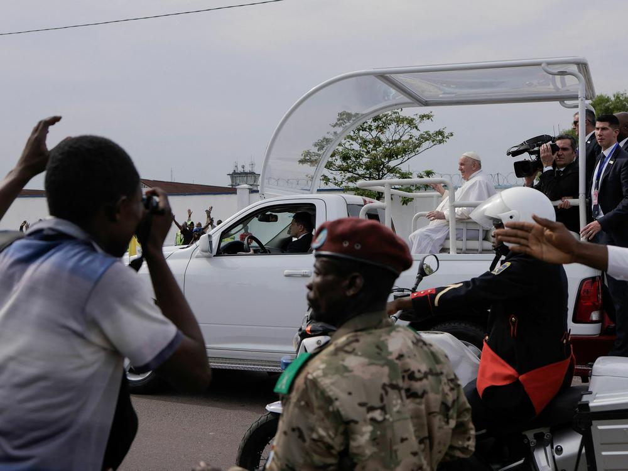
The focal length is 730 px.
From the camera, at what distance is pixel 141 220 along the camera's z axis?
190cm

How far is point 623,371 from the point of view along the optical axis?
331 centimetres

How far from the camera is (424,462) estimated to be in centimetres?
177

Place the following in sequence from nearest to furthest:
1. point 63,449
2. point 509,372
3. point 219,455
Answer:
point 63,449
point 509,372
point 219,455

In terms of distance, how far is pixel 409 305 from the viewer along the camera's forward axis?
3.49 m

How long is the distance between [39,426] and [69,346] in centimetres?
19

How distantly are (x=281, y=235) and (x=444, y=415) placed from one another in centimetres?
589

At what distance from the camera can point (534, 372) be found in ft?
10.6

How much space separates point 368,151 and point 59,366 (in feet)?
56.3

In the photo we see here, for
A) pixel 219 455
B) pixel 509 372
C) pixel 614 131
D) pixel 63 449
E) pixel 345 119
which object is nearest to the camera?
pixel 63 449

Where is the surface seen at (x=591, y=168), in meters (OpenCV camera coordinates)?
(2.53, -0.61, 6.65)

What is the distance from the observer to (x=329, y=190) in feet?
67.3

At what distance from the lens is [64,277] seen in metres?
1.70

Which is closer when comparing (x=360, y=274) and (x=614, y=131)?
(x=360, y=274)

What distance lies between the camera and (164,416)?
255 inches

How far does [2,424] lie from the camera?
170 centimetres

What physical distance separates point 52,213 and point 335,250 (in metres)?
0.72

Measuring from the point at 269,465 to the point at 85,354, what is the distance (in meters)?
0.51

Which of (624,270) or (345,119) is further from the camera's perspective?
(345,119)

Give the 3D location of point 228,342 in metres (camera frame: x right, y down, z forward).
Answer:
(-0.81, 1.01, 6.91)

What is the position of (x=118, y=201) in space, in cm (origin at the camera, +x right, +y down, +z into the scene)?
(-48, -8, 181)

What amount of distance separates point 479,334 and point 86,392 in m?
4.39

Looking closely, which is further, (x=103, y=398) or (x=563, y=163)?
(x=563, y=163)
